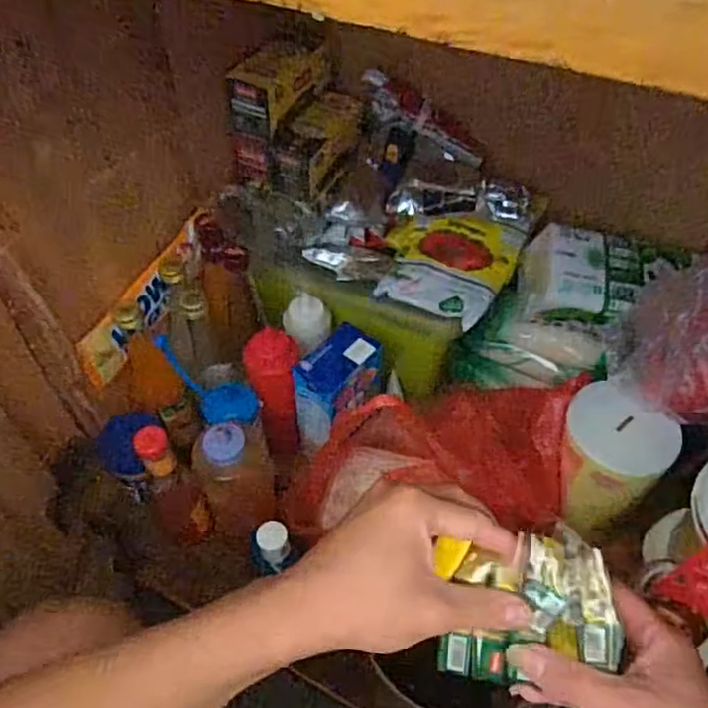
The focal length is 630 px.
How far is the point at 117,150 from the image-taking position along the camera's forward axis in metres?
0.608

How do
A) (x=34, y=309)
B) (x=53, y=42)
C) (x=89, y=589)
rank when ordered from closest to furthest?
(x=53, y=42)
(x=34, y=309)
(x=89, y=589)

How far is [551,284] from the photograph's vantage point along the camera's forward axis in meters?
0.690

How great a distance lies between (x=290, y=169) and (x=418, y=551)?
0.533 m

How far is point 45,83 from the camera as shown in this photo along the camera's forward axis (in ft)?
1.707

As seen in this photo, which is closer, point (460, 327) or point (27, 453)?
point (27, 453)

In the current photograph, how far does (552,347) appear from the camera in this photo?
0.794m

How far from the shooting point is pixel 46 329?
593 millimetres

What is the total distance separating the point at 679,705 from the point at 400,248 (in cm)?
56.5

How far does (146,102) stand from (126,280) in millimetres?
179

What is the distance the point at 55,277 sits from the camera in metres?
0.586

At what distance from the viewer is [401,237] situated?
2.575 feet

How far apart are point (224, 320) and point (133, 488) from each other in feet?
0.735

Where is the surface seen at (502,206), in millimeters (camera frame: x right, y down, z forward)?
(169, -168, 713)

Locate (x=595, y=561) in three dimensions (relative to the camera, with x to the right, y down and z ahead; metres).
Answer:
(0.134, 0.116, 0.349)

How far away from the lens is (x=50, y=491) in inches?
25.10

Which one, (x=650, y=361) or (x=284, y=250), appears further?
(x=284, y=250)

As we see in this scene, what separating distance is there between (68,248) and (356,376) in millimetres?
324

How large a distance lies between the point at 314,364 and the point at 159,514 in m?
0.254

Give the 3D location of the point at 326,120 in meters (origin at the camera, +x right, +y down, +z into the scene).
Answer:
(-0.032, -0.278, 0.746)

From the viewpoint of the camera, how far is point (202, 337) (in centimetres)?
73.6

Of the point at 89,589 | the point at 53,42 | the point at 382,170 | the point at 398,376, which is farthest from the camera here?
the point at 398,376

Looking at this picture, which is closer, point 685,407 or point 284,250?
point 685,407
